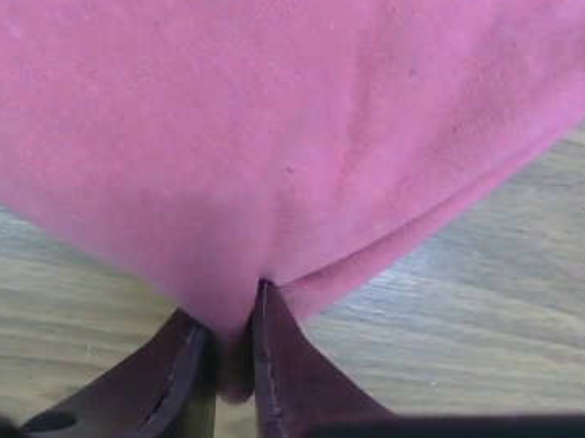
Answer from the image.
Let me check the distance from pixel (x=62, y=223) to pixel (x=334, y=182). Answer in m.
That's roughly 0.056 meters.
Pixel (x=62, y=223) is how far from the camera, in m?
I'd estimate 0.130 meters.
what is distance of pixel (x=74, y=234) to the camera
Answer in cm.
Estimated at 13.1 centimeters.
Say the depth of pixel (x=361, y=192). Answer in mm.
Its depth is about 134 millimeters.
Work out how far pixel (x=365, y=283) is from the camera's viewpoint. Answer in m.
Pixel (x=365, y=283) sits about 0.151 meters away.
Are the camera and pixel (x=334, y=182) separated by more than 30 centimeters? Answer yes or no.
no
